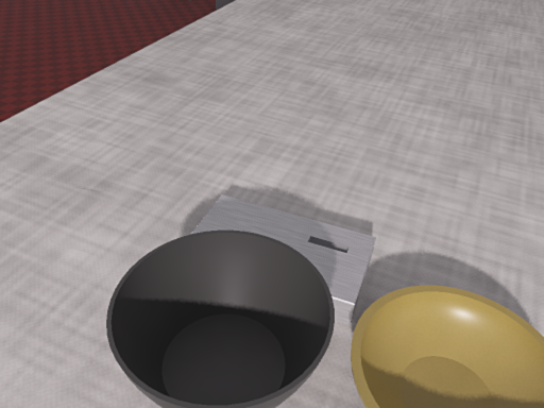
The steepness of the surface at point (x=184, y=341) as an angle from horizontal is 0 deg.
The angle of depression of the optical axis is 38 deg.
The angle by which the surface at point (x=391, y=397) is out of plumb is 59 deg.
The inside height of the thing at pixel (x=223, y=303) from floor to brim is 0.038 meters.
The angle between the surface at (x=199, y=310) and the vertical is 27 deg.
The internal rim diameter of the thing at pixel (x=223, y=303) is 0.080 meters.
